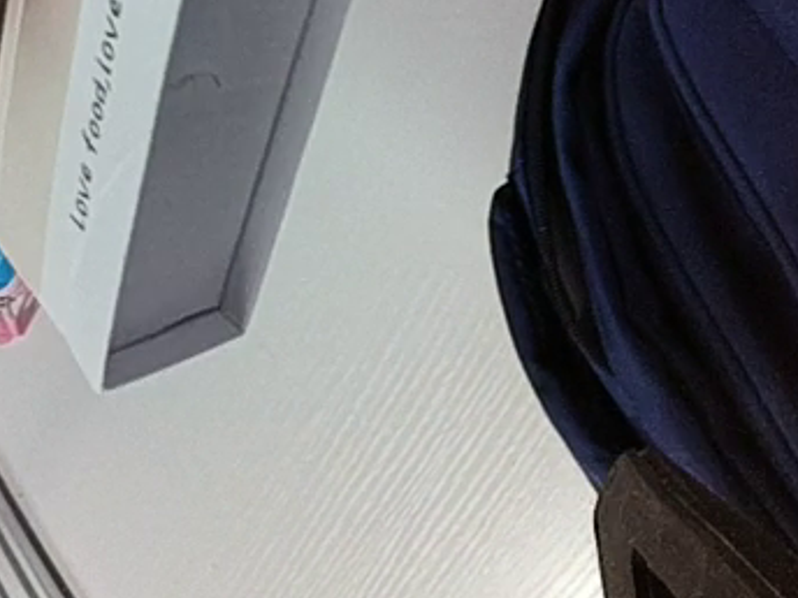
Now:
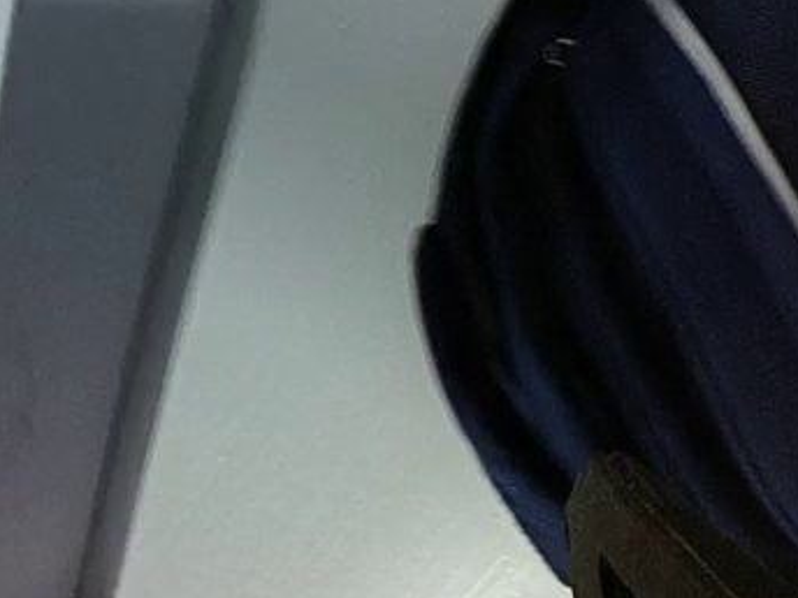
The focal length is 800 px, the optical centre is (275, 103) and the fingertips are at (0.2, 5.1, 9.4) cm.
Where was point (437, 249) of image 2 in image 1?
[514, 213]
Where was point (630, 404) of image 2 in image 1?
[738, 380]
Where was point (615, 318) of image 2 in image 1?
[721, 282]
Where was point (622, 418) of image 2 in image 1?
[731, 397]
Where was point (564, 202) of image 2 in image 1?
[654, 147]
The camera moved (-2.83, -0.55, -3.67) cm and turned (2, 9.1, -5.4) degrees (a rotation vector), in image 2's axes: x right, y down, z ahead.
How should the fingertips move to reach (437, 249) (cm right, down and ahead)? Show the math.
In image 1: (514, 213)
Lens distortion: small
With the camera's turn undone = (514, 213) rotated by (-2, -9.1, 5.4) degrees = (370, 253)
Shift in x = 370 - 437 = -67 px
Pixels from centre = 370 - 275 = 95 px
Depth = (focal length * move right - pixels from centre * move ahead) / shift = (800 * (-2.83) - 95 * (-3.67)) / (-67) = (-2264 - (-348.65)) / (-67) = -1915.35 / (-67) = 28.6 cm
Right of the camera ~ 5.9 cm
Down from the camera ~ 5.3 cm
From the fingertips = (right, down, depth) - fingertips = (5.9, 5.3, 28.6) - (0.2, 5.1, 9.4) = (5.7, 0.2, 19.2) cm
If I closed now, would that point be between the fingertips? no
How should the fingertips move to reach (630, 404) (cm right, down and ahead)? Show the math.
In image 1: (738, 380)
Lens distortion: too large to triangulate
Estimated depth ~ 23.1 cm
Right of the camera ~ 11.6 cm
Down from the camera ~ 9.8 cm
From the fingertips = (right, down, depth) - fingertips = (11.6, 9.8, 23.1) - (0.2, 5.1, 9.4) = (11.4, 4.7, 13.7) cm
If I closed now, would that point be between the fingertips? no
